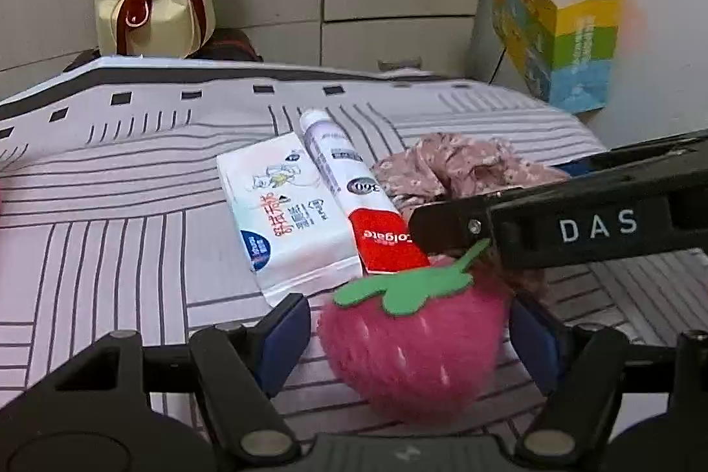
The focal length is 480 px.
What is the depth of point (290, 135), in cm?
23.5
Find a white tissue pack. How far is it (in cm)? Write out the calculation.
Pixel: (296, 236)
Edge pixels: (239, 233), (335, 201)
Apparent size = sqrt((335 - 239)^2 + (233 - 201)^2) = 101 px
Real size ≈ 4.1 cm
Depth = focal length * real size / apparent size = 480 * 4.1 / 101 = 19.5 cm
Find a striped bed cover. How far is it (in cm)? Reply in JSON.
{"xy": [113, 224], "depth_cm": 20.6}
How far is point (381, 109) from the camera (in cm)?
34.2
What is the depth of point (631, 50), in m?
0.609
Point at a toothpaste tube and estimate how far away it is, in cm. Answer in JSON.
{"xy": [386, 248], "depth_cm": 18.2}
